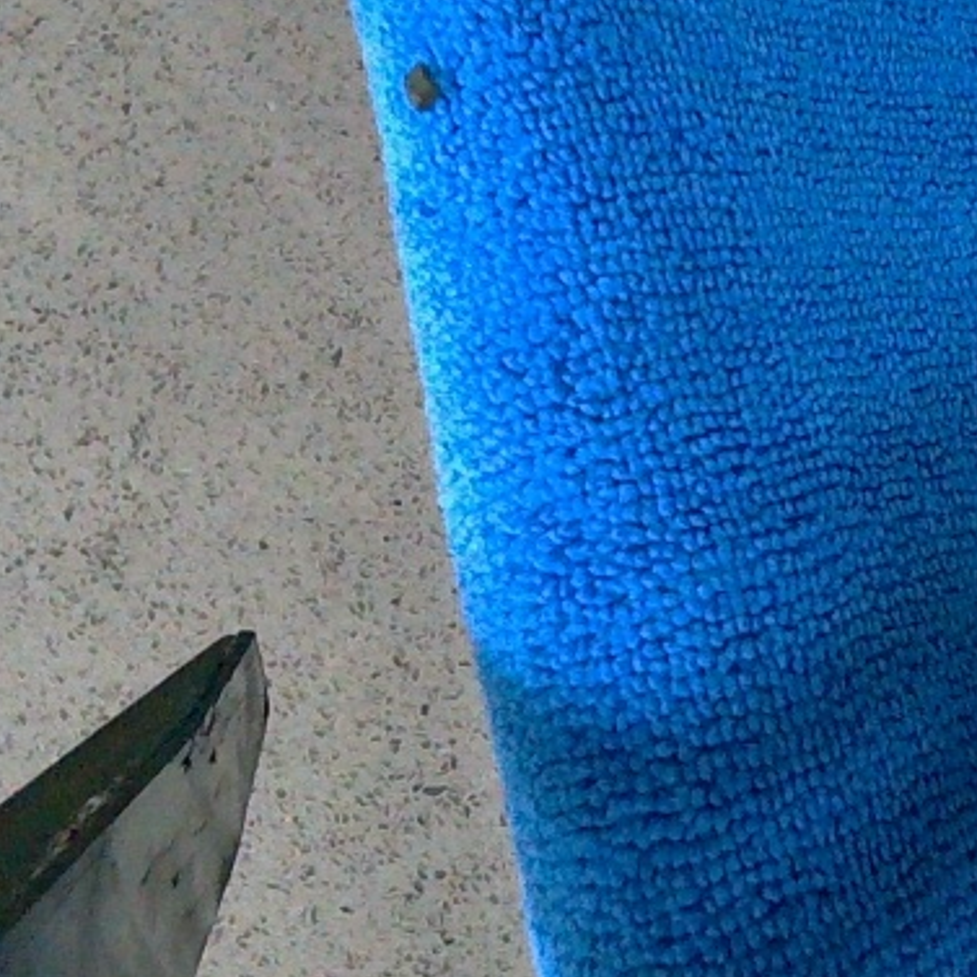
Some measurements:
### How far are the tips of the gripper jaws from the towel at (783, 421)? Reply in plain English.
Straight-line range from the fingertips to the towel: 1.1 inches.

